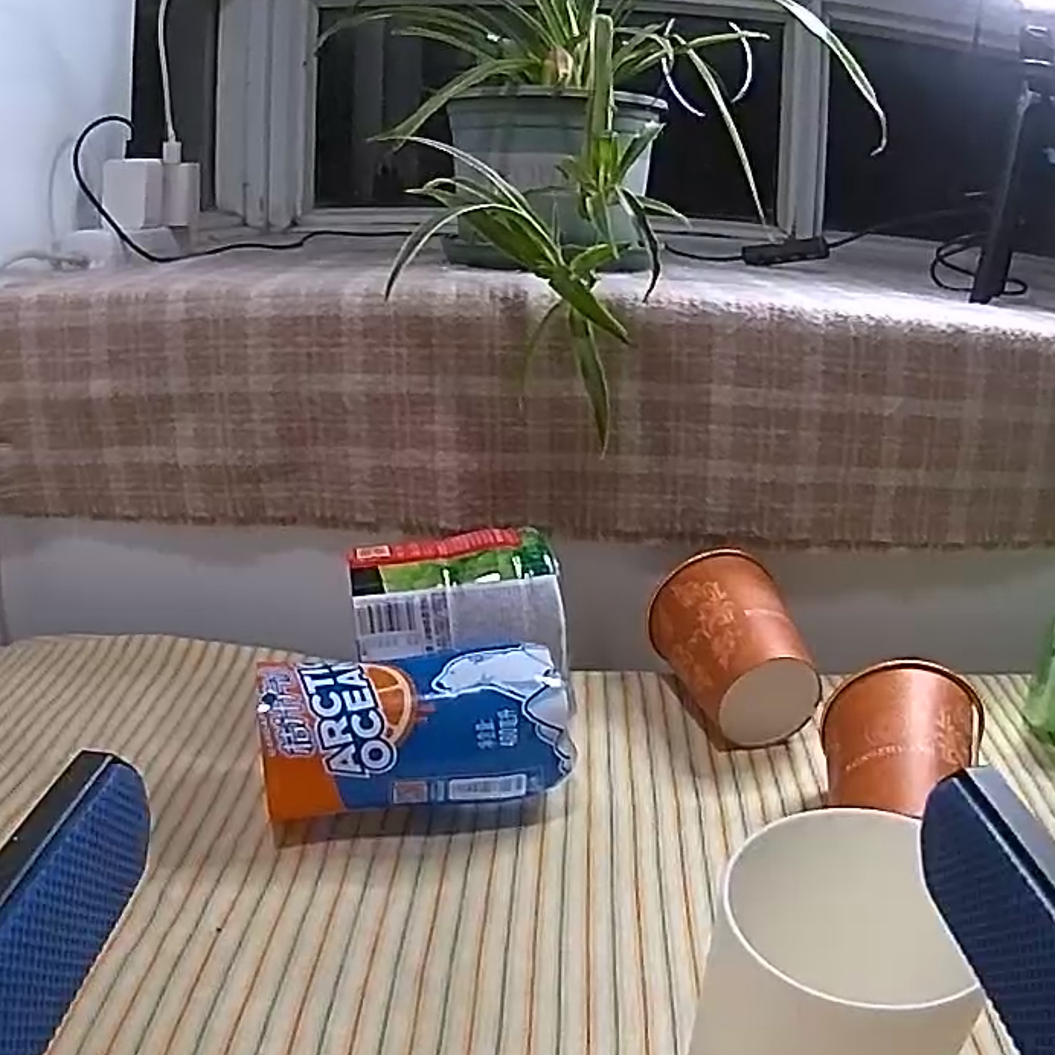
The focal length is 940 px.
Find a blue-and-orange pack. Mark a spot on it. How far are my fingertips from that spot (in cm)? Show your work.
Where the fingertips would meet: at (524, 749), depth ≈ 13.1 cm
Blue-and-orange pack: at (476, 724), depth ≈ 35.0 cm
Ahead = object depth − fingertip depth = 35.0 − 13.1 = 21.9 cm
Right of the fingertips ≈ -1.9 cm
Down from the fingertips ≈ 4.9 cm
Distance = √(ahead² + right² + down²) = √(21.9² + (-1.9)² + 4.9²) = 22.5 cm
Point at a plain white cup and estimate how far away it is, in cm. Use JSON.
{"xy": [866, 1034], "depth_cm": 17.1}
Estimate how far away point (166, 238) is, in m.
0.665
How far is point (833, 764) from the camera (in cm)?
35.2
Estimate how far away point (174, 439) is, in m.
0.495
